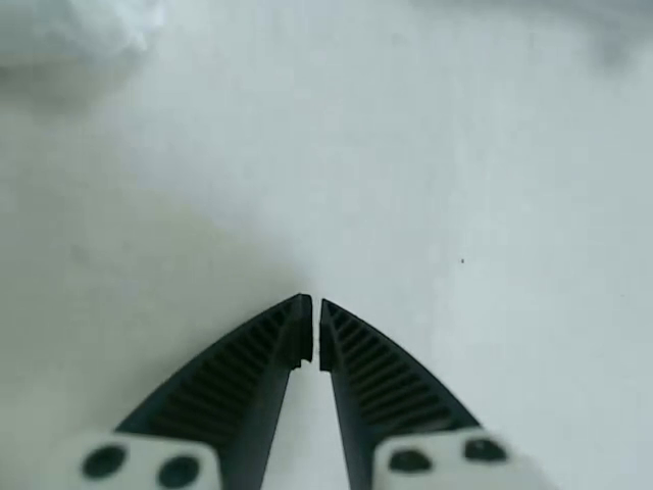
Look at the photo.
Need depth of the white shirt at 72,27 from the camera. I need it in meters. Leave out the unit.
0.114
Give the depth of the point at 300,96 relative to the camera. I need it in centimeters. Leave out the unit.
12.5
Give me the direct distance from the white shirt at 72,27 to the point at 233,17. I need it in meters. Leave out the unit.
0.039
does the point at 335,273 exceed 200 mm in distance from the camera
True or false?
false
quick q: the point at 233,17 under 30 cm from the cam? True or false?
true
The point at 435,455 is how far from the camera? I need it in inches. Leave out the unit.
2.9
